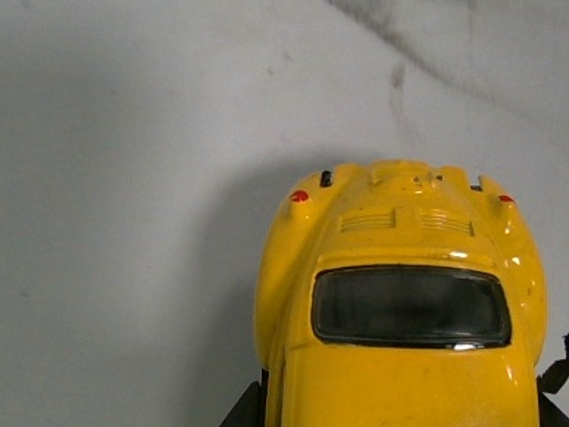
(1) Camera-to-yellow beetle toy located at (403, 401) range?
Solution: Roughly 7.3 cm.
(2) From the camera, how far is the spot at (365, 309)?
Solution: Roughly 7.9 cm.
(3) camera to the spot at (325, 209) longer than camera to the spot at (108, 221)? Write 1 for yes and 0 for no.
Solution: 0
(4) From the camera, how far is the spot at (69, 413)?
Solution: Roughly 12.1 cm.
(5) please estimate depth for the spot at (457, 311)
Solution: Roughly 7.8 cm.
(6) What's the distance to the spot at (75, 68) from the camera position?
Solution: Roughly 13.3 cm.
